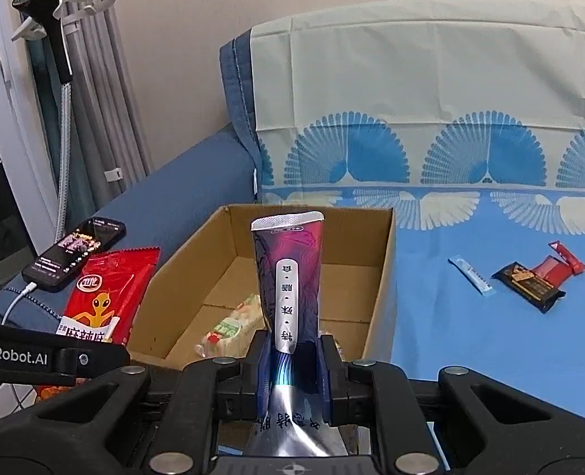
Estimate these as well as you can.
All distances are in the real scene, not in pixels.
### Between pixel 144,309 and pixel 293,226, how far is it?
0.423 meters

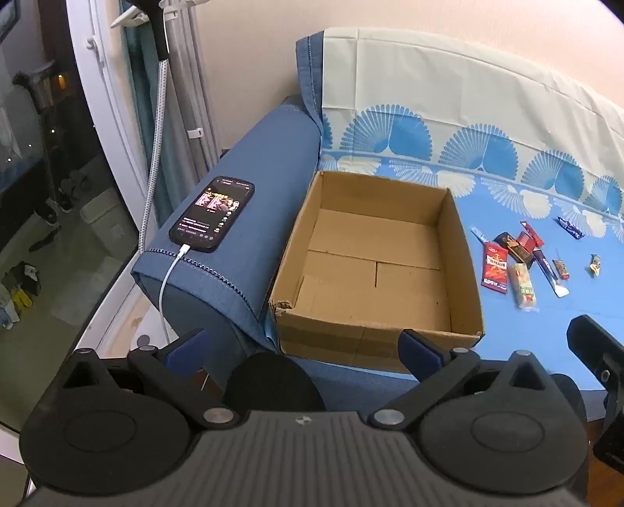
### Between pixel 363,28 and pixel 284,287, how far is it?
0.760 meters

